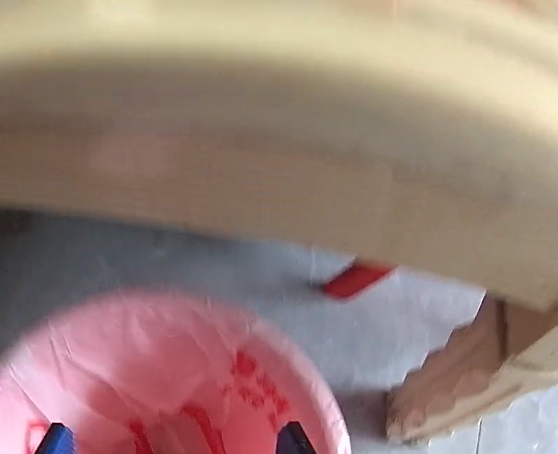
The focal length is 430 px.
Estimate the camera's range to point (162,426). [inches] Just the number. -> 17.8
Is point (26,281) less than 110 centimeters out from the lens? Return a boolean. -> true
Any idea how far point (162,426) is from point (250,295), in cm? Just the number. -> 22.0
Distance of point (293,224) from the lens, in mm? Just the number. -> 197
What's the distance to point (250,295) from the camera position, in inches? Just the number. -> 23.6
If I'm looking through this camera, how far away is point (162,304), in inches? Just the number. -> 11.2
